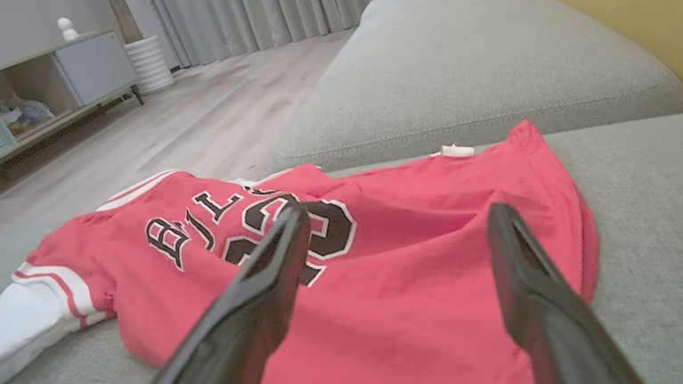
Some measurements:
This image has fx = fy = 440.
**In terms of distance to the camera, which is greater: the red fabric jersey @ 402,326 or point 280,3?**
Point 280,3.

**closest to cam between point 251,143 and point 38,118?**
Point 251,143.

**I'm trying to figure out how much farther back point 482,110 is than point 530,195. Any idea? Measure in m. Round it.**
0.3 metres.

